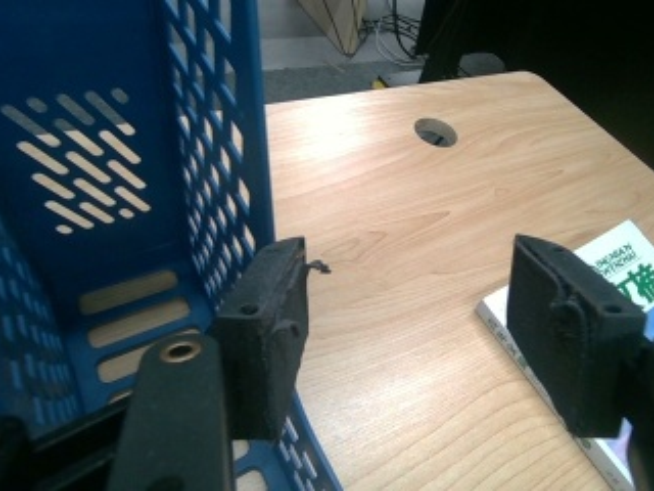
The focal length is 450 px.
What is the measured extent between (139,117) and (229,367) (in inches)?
7.35

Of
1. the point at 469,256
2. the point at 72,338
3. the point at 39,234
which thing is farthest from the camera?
the point at 469,256

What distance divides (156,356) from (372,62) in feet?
6.03

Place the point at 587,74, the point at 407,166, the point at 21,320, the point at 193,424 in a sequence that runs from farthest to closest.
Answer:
the point at 587,74 > the point at 407,166 > the point at 21,320 > the point at 193,424

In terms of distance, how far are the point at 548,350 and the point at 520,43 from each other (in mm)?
1734

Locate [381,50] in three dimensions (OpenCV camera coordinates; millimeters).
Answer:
(225, -804, 1809)

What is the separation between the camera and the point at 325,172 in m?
0.40

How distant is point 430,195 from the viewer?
0.41m

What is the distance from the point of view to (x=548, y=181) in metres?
0.46

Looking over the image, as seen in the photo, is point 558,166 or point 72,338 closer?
point 72,338

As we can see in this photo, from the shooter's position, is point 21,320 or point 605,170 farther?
point 605,170

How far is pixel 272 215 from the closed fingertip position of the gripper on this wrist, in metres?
0.05

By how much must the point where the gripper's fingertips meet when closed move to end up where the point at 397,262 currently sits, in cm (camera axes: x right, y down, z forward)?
(3.8, 0.6, 24.0)

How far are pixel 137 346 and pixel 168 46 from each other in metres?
0.18

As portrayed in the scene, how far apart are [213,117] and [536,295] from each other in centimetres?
12.6

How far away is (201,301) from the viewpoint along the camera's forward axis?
0.30m

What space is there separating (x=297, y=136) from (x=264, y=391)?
37.8 cm

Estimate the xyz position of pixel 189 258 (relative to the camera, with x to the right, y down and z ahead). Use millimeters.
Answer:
(-92, 9, 307)

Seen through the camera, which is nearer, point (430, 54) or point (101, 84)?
point (101, 84)

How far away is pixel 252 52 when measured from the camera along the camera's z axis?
4.53 inches

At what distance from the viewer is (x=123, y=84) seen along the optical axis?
0.684 ft

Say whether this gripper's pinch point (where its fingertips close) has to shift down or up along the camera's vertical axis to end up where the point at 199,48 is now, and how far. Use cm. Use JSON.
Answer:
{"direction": "up", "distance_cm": 7.4}

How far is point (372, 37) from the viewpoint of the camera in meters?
1.86

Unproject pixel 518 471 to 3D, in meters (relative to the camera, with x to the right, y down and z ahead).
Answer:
(0.119, 0.141, 0.265)

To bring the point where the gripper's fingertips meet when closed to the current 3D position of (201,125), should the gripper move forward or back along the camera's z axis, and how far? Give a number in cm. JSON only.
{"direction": "forward", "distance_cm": 6.7}

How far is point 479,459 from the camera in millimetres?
267

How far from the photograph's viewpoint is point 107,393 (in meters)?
0.26
